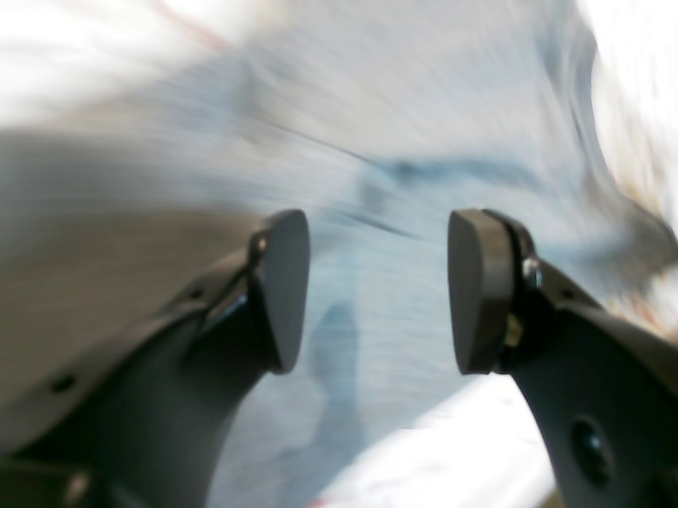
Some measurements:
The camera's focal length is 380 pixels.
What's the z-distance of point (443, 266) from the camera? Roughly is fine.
19 cm
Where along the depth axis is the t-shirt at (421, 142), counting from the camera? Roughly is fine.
18 cm
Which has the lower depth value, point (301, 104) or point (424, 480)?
Point (301, 104)
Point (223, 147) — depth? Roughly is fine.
16 cm
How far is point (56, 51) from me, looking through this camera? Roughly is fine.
15 cm
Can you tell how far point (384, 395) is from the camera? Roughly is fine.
19 cm
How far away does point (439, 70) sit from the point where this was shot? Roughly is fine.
18 cm
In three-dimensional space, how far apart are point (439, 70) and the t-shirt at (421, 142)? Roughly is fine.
4 cm
